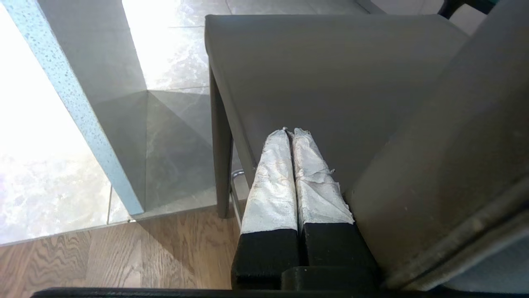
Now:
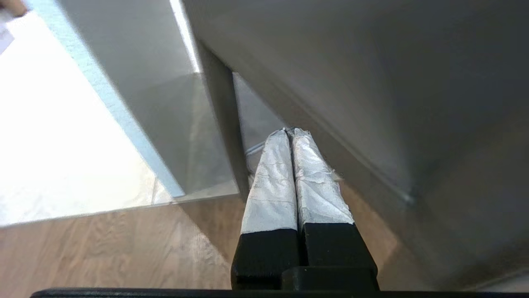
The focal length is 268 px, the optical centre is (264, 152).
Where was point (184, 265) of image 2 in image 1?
[147, 284]
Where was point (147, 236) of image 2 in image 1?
[103, 258]
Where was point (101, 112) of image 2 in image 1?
[40, 128]
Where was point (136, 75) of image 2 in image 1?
[103, 88]
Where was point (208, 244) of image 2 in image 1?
[172, 259]
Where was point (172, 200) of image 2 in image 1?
[130, 218]
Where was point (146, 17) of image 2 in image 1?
[109, 33]
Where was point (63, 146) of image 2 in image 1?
out of view
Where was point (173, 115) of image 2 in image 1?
[132, 130]
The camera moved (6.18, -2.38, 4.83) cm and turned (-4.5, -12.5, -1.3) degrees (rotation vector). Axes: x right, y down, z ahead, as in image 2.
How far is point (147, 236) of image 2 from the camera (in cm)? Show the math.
Match in image 1: (103, 258)
Lens distortion: small
With the camera's turn undone = (103, 258) rotated by (4.5, 12.5, 1.3) degrees = (175, 223)
Shift in x = 175 - 147 = 28 px
Pixels from centre = 175 - 264 = -89 px
Depth = (focal length * move right - pixels from centre * move ahead) / shift = (268 * 6.18 - (-89) * 4.83) / 28 = (1656.24 - (-429.87)) / 28 = 2086.11 / 28 = 74.5 cm
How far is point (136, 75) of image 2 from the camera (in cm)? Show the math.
Match in image 1: (103, 88)
Lens distortion: small
With the camera's turn undone = (103, 88) rotated by (4.5, 12.5, 1.3) degrees = (173, 70)
Shift in x = 173 - 136 = 37 px
Pixels from centre = 173 - 264 = -91 px
Depth = (focal length * move right - pixels from centre * move ahead) / shift = (268 * 6.18 - (-91) * 4.83) / 37 = (1656.24 - (-439.53)) / 37 = 2095.77 / 37 = 56.6 cm
